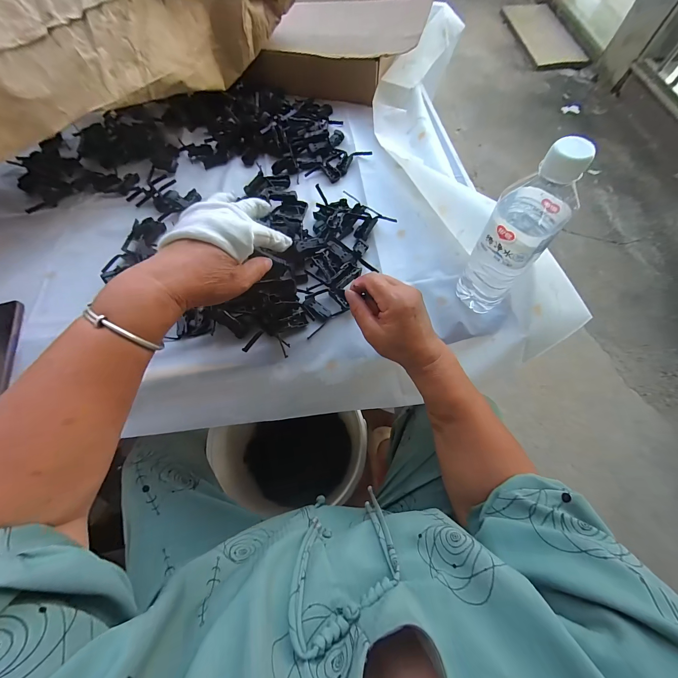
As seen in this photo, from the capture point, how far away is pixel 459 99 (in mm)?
1519

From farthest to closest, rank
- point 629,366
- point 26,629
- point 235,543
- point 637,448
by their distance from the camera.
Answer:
1. point 629,366
2. point 637,448
3. point 235,543
4. point 26,629

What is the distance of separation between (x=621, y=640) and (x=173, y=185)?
73.9cm

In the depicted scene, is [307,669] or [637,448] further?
[637,448]

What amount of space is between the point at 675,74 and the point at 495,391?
1888mm

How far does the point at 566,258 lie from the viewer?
113.7 cm

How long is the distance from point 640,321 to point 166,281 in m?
1.379

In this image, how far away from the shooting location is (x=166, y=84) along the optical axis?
501mm

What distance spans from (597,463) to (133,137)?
1.344 m

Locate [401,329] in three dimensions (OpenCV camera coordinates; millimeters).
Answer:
(62, -9, 293)

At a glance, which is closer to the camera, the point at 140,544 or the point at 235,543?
the point at 235,543

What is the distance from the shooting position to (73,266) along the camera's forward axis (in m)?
0.485

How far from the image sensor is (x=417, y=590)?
0.687 feet

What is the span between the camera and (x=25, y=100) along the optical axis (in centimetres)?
41.0

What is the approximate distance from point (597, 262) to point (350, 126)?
1.073 meters

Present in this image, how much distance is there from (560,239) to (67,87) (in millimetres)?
1462

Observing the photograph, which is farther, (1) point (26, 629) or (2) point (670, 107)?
(2) point (670, 107)

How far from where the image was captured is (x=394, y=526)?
266mm

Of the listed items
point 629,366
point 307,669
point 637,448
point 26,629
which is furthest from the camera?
point 629,366

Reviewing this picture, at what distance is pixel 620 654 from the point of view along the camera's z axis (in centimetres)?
15.7

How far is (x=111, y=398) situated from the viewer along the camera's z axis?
0.224 m

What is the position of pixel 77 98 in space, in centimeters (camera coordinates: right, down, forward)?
(-38.9, -35.7, 43.7)

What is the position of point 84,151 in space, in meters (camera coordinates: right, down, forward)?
(-0.516, -0.380, 0.596)
